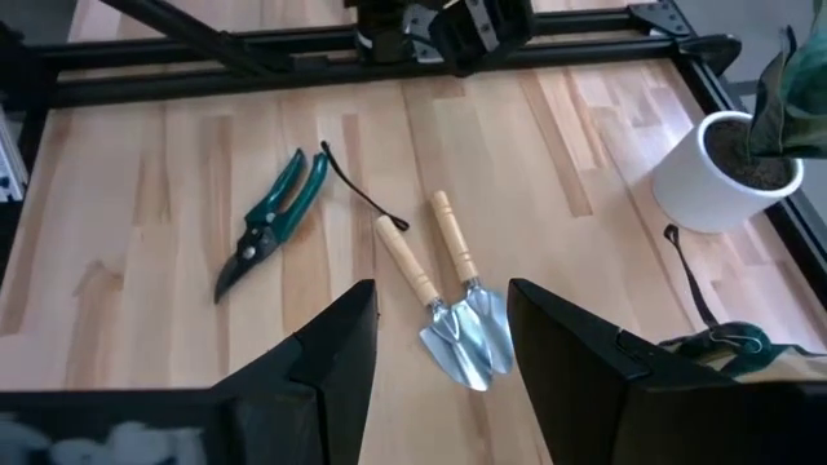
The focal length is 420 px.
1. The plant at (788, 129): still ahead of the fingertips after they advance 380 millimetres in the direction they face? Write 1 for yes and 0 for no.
0
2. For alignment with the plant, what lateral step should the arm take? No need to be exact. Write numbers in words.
Two hundred seventy millimetres to the right.
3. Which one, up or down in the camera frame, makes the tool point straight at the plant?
Up.
